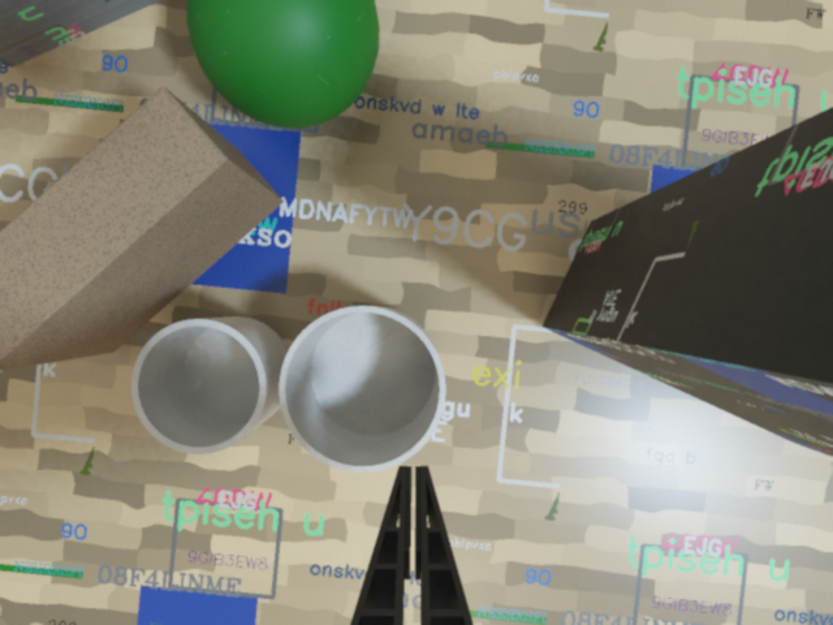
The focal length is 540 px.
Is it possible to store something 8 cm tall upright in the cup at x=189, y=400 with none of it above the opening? no
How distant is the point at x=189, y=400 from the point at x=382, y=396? 8 cm
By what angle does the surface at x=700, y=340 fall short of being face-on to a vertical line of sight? 90°
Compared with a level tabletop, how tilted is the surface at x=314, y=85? 63°
